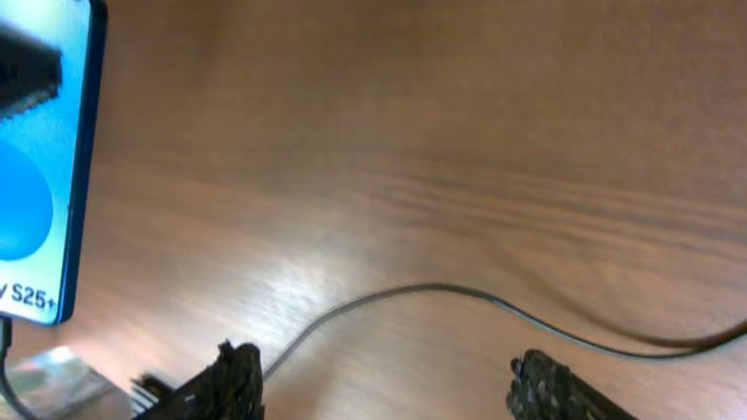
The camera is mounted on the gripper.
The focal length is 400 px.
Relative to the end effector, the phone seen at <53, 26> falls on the left.
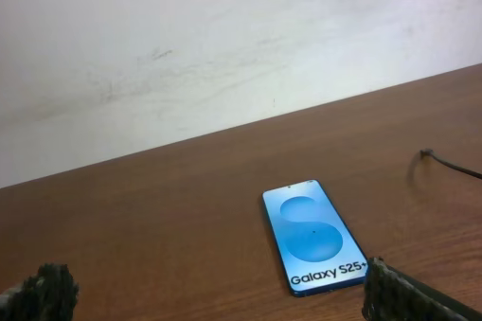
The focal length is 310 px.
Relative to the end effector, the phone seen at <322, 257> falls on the right.
